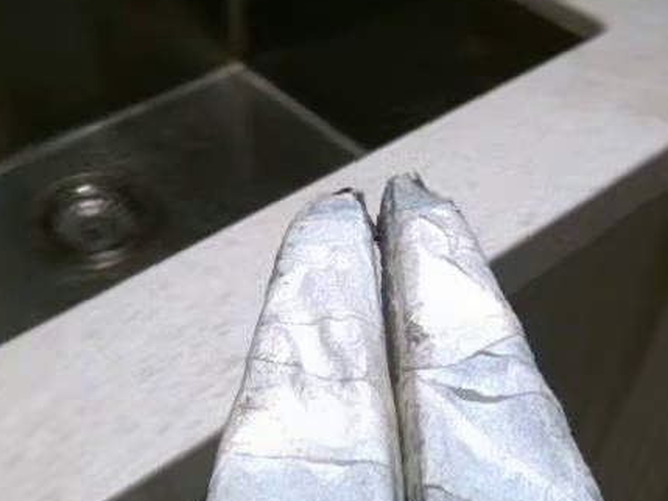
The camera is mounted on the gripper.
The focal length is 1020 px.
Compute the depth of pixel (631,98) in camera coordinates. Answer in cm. 61.3 cm
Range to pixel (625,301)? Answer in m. 0.692 m
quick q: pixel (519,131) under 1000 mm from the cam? Yep
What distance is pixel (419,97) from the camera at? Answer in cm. 83.2 cm
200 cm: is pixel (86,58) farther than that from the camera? Nope
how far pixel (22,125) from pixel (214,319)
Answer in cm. 49.4 cm
